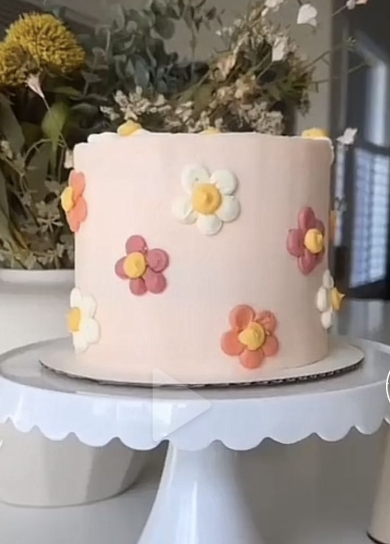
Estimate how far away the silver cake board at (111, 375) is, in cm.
62.7
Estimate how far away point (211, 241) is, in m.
0.61
